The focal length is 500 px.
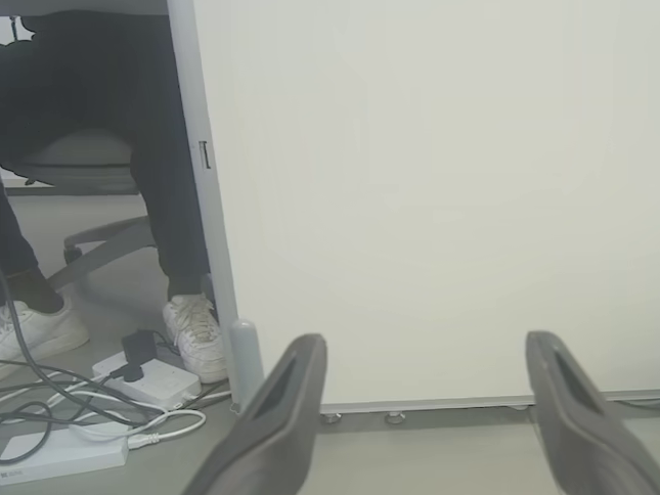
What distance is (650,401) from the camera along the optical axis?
34.29 inches

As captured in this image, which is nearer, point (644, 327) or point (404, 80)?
point (404, 80)

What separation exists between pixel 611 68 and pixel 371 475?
704 millimetres

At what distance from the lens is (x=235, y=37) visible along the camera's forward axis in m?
0.671

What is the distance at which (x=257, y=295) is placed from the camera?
789 mm

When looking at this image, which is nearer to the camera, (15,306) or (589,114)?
(589,114)

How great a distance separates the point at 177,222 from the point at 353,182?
489 mm

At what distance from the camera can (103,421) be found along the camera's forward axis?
38.24 inches

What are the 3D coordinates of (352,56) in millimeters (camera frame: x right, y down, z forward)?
(31, -237, 664)

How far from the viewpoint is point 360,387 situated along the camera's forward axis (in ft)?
2.733

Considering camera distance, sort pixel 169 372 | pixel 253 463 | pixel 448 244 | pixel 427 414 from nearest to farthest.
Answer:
1. pixel 253 463
2. pixel 448 244
3. pixel 427 414
4. pixel 169 372

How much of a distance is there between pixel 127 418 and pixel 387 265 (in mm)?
588

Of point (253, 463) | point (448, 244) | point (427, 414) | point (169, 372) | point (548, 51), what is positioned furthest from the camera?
point (169, 372)

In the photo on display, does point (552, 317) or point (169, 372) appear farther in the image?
point (169, 372)

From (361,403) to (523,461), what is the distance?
29.5 cm

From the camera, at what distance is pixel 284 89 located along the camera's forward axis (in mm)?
685

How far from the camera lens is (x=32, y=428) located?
3.184 ft

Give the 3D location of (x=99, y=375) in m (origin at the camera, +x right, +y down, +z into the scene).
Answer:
(-0.455, 0.261, 1.079)

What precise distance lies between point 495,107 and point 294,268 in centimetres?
36.4

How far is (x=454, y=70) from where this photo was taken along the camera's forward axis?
657 mm

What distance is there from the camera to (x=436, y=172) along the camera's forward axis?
70.1 cm

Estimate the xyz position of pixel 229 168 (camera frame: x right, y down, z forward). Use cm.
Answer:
(-12.9, -10.3, 72.6)

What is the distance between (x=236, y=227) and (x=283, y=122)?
16.2cm
